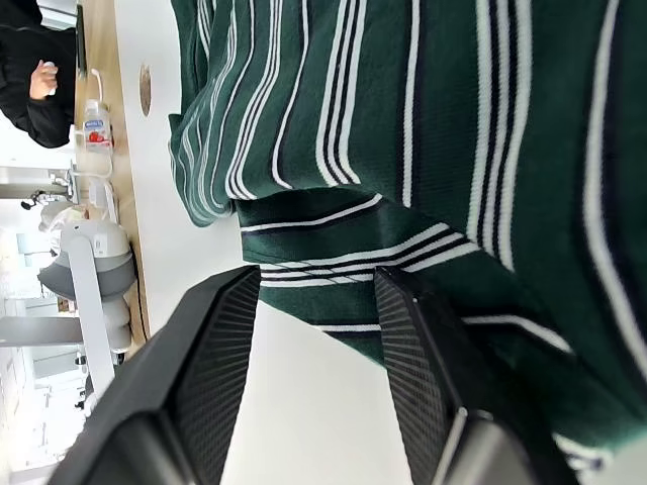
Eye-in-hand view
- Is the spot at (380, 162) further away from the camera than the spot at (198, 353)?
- Yes
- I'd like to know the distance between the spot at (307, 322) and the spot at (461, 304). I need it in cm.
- 6.6 cm
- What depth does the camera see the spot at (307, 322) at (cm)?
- 12.7 cm
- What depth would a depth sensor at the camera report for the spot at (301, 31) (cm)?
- 10.8 cm
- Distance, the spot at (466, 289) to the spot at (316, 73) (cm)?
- 8.0 cm
